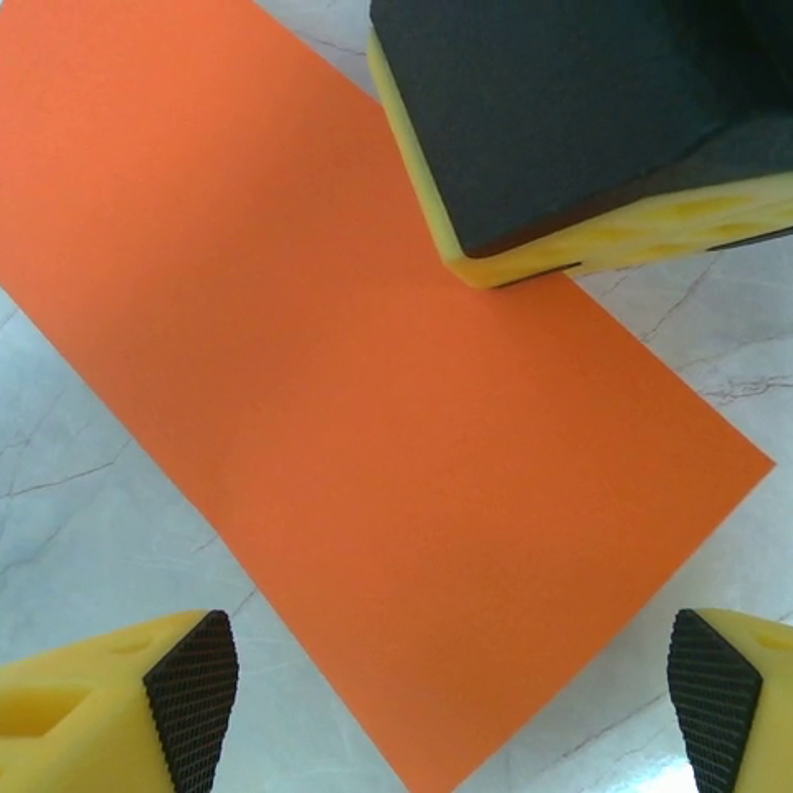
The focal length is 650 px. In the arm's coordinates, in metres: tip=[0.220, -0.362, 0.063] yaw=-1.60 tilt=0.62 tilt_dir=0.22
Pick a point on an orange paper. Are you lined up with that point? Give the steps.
Orange paper: pixel (456, 478)
Where the gripper would land, going straight down: (477, 607)
Gap right in the picture ≈ -0.004 m
Gap up in the picture ≈ 0.024 m
Picture right, in the arm's axes = (cos(yaw), sin(yaw)) = (cos(-1.60), sin(-1.60)) = (-0.029, -1.000)
Picture up, in the arm's axes = (-sin(yaw), cos(yaw)) = (1.000, -0.029)
Move = gap right * picture right + gap up * picture up = -0.004 * (-0.029, -1.000) + 0.024 * (1.000, -0.029) = (0.024, 0.003) m
New position = tip + move = (0.220, -0.362) + (0.024, 0.003) = (0.244, -0.359) m
Distance to move = sqrt(0.024^2 + 0.003^2) = 0.024 m
Lined up (within 0.02 m)? 0.024 >= 0.02, so no
